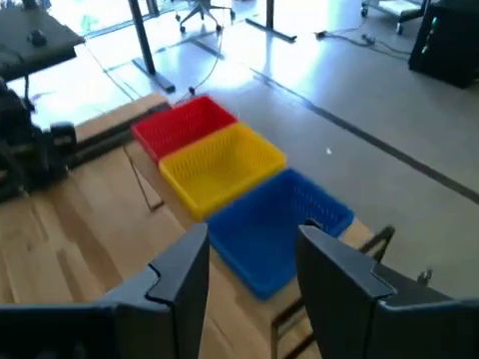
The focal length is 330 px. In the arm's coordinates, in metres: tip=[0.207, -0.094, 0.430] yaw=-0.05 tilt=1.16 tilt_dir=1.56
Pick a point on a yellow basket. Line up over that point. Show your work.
Yellow basket: pixel (214, 170)
Spot straight below the gripper: below the image
Error right in the image ≈ -0.053 m
Error up in the image ≈ 0.334 m
Image right, in the arm's axes = (cos(yaw), sin(yaw)) = (cos(-0.05), sin(-0.05)) = (0.999, -0.050)
Image up, in the arm's axes = (-sin(yaw), cos(yaw)) = (0.050, 0.999)
Move = error right × image right + error up × image up = -0.053 × (0.999, -0.050) + 0.334 × (0.050, 0.999) = (-0.036, 0.336) m
New position = tip + move = (0.207, -0.094) + (-0.036, 0.336) = (0.171, 0.242) m
Length of the move = √((-0.036)² + 0.336²) = 0.338 m
Lined up before the move (within 0.02 m)? 0.338 ≥ 0.02, so no
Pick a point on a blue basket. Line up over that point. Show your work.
Blue basket: pixel (253, 225)
Spot straight below the gripper: below the image
Error right in the image ≈ 0.006 m
Error up in the image ≈ 0.220 m
Image right, in the arm's axes = (cos(yaw), sin(yaw)) = (cos(-0.05), sin(-0.05)) = (0.999, -0.050)
Image up, in the arm's axes = (-sin(yaw), cos(yaw)) = (0.050, 0.999)
Move = error right × image right + error up × image up = 0.006 × (0.999, -0.050) + 0.220 × (0.050, 0.999) = (0.017, 0.219) m
New position = tip + move = (0.207, -0.094) + (0.017, 0.219) = (0.224, 0.125) m
Length of the move = √(0.017² + 0.219²) = 0.220 m
Lined up before the move (within 0.02 m)? 0.220 ≥ 0.02, so no
